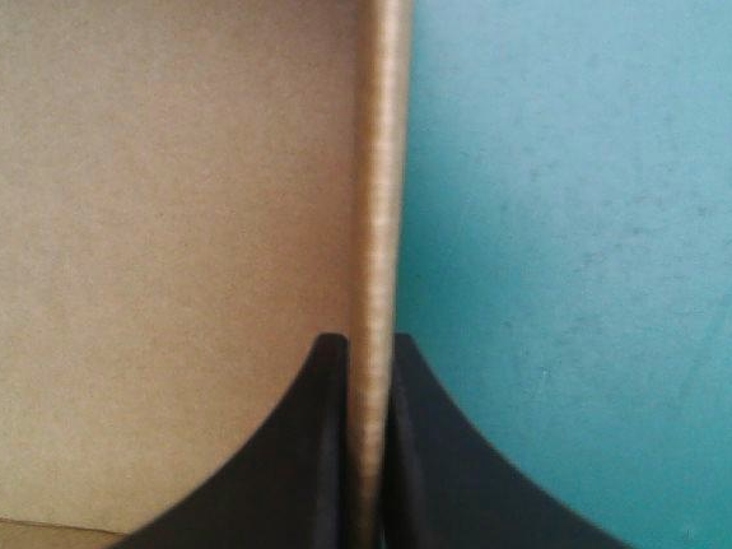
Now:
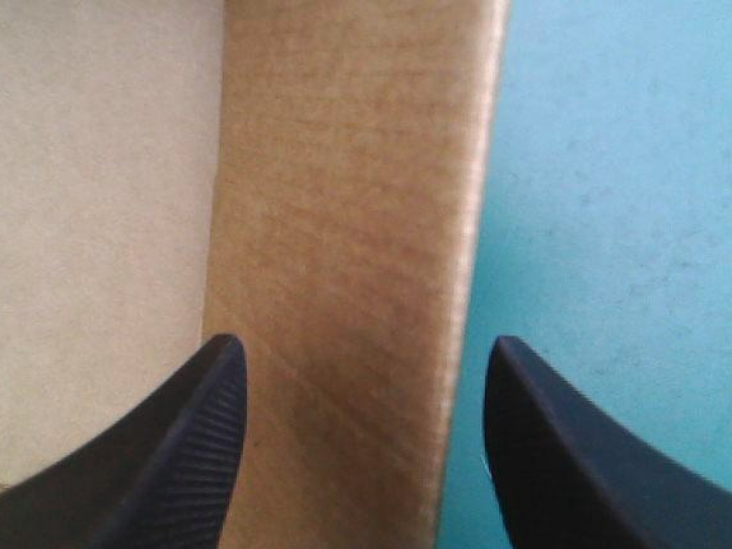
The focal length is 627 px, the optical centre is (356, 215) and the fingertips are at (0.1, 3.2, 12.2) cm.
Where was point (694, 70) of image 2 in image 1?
[631, 41]
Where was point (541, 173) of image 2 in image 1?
[490, 151]
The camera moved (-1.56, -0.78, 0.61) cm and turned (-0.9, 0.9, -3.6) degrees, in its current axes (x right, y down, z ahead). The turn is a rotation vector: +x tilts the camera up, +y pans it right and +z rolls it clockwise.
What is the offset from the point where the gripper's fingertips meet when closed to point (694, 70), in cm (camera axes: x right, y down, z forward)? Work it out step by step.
Match in image 1: (631, 41)
Lens distortion: small
Without the rotation = (631, 41) rotated by (0.9, -0.9, 3.6) degrees = (631, 49)
Shift in x = 631 - 694 = -63 px
Pixels from centre = 631 - 356 = 275 px
Depth = (focal length * move right - pixels from centre * move ahead) / shift = (627 * (-1.56) - 275 * 0.61) / (-63) = (-978.12 - 167.75) / (-63) = -1145.87 / (-63) = 18.2 cm
Right of the camera ≈ 9.6 cm
Down from the camera ≈ -4.2 cm
From the fingertips = (right, down, depth) - fingertips = (9.6, -4.2, 18.2) - (0.1, 3.2, 12.2) = (9.5, -7.4, 6.0) cm
Would closing now pinch that exact spot? no
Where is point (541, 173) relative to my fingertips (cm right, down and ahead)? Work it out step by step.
Match in image 1: (490, 151)
Lens distortion: small
Without the rotation = (490, 151) rotated by (0.9, -0.9, 3.6) degrees = (484, 149)
Shift in x = 484 - 541 = -57 px
Pixels from centre = 484 - 356 = 128 px
Depth = (focal length * move right - pixels from centre * move ahead) / shift = (627 * (-1.56) - 128 * 0.61) / (-57) = (-978.12 - 78.08) / (-57) = -1056.2 / (-57) = 18.5 cm
Right of the camera = (x - centre x) * depth / focal length = (541 - 356) * 18.5 / 627 = 5.5 cm
Down from the camera = (y - centre y) * depth / focal length = (173 - 215) * 18.5 / 627 = -1.2 cm
From the fingertips = (right, down, depth) - fingertips = (5.5, -1.2, 18.5) - (0.1, 3.2, 12.2) = (5.4, -4.4, 6.3) cm
Would closing now pinch that exact spot? no
